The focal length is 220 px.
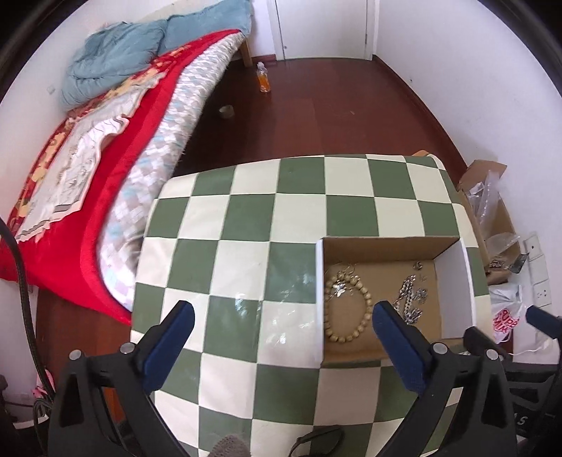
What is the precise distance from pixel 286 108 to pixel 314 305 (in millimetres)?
1234

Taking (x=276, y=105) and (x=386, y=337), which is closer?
(x=386, y=337)

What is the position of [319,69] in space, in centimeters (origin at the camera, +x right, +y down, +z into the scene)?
(32.2, -134.4, 144.8)

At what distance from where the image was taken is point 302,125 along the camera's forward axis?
1077 mm

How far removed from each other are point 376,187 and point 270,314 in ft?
0.81

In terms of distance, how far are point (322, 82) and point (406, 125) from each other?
2.316ft

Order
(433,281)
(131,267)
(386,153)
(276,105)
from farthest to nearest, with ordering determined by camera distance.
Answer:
(276,105), (386,153), (131,267), (433,281)

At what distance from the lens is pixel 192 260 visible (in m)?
0.30

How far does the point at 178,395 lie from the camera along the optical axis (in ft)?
0.68

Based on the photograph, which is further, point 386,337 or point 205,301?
point 205,301

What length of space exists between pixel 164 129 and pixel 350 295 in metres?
0.58

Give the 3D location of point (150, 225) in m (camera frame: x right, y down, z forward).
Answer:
(-0.236, -0.009, 0.339)

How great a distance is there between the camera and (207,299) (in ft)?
0.88

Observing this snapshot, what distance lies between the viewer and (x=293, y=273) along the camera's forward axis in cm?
27.3

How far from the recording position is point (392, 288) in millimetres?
245

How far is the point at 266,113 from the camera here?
1167 millimetres

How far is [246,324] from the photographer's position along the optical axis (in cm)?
24.9

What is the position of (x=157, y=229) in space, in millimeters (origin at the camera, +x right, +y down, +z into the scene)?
(-213, 0, 332)

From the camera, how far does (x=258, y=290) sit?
0.27 metres

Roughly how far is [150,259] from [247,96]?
1.39 m

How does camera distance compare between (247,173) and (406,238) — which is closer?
(406,238)

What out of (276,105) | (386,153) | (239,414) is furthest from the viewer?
(276,105)

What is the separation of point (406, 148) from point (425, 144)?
16.2 cm
